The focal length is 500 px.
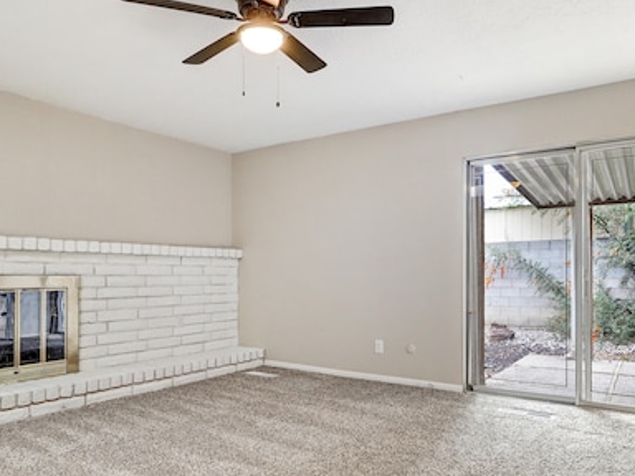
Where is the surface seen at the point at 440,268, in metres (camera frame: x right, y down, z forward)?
(1.10, 0.28, 4.46)

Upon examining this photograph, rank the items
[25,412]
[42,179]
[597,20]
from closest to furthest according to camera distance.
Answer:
1. [597,20]
2. [25,412]
3. [42,179]

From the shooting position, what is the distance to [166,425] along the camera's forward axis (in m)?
3.37

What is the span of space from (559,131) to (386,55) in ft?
5.39

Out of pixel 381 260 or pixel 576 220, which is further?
pixel 381 260

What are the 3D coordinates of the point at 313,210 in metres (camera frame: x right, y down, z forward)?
(-0.04, -0.27, 5.28)

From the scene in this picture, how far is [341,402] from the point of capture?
392 cm

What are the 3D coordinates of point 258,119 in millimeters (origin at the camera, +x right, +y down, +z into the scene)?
(-535, -1071, 4731)

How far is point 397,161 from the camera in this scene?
4778mm

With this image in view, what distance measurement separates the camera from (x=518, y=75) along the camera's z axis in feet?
12.0

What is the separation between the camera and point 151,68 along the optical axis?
11.8 ft

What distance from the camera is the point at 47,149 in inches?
168

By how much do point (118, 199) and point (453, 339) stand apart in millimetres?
3329

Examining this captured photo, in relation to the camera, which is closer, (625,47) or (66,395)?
(625,47)

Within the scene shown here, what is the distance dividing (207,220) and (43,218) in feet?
5.75

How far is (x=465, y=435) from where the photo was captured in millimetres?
3125

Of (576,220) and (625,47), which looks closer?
(625,47)

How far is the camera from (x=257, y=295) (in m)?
5.64

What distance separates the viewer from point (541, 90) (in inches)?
156

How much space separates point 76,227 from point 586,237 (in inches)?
167

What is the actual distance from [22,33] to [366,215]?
303 centimetres

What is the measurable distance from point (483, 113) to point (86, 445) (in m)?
3.90

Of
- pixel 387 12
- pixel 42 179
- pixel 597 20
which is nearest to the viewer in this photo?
pixel 387 12
